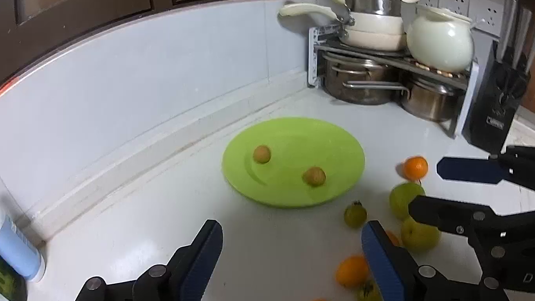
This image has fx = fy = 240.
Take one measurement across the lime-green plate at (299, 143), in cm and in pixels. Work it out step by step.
True size ≈ 21.8 cm
Opposite edges: (222, 162), (364, 162)
Size in the image = 364 - 222 = 142 px
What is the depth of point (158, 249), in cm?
25.6
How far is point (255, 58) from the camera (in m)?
0.49
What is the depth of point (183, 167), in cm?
38.4
